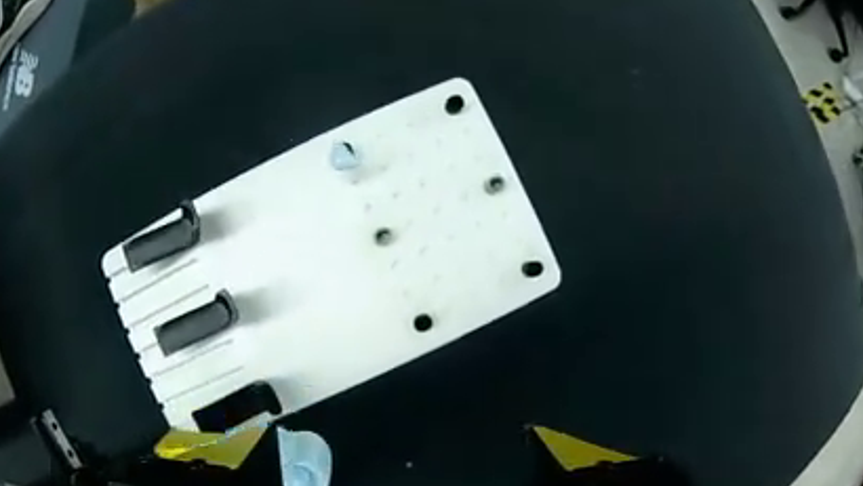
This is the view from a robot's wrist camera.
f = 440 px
the white board seen at (331, 293) width, estimated: 16 cm
the white board seen at (331, 293) z distance from camera: 29 cm
